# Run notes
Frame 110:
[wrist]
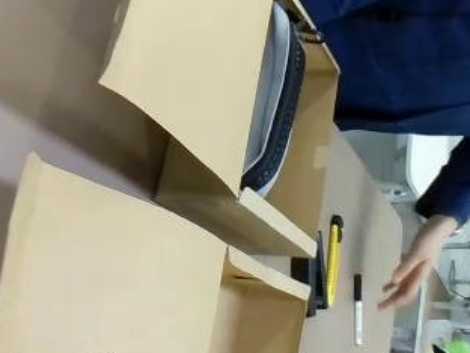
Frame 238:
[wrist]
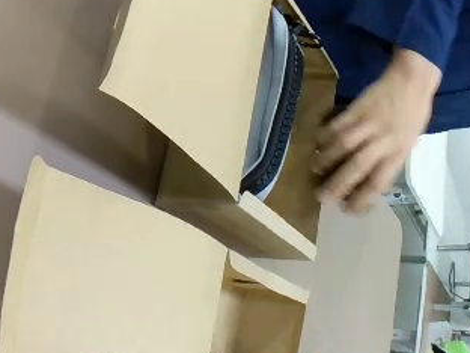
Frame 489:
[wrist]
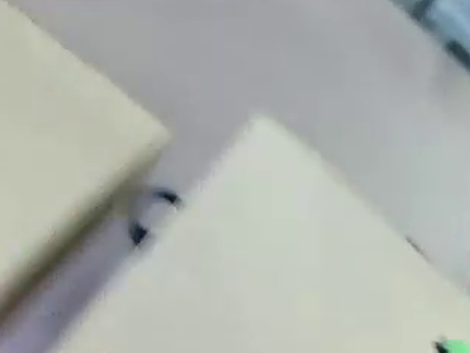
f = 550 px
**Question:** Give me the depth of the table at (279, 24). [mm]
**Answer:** 639

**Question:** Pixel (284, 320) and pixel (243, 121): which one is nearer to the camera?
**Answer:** pixel (284, 320)

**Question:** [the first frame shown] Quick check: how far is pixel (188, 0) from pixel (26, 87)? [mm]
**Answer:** 128

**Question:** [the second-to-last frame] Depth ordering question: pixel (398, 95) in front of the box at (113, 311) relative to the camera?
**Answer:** Nope

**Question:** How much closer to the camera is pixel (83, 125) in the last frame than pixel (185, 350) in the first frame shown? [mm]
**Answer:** 99

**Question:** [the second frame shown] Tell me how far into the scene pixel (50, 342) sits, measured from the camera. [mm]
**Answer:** 268

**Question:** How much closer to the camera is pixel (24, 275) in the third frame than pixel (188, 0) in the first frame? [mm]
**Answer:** 143

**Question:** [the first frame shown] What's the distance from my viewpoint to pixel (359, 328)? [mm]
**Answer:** 966

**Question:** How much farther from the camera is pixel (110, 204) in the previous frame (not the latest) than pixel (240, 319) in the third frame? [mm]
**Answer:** 64

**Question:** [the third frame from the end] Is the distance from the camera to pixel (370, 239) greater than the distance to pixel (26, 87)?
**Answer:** Yep

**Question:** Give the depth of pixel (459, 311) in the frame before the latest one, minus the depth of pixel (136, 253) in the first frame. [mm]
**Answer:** 1883

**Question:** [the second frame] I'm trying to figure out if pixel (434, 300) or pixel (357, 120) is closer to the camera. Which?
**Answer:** pixel (357, 120)

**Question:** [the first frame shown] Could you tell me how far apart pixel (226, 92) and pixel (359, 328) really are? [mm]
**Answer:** 687

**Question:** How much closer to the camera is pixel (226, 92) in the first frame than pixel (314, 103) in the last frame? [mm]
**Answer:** 152

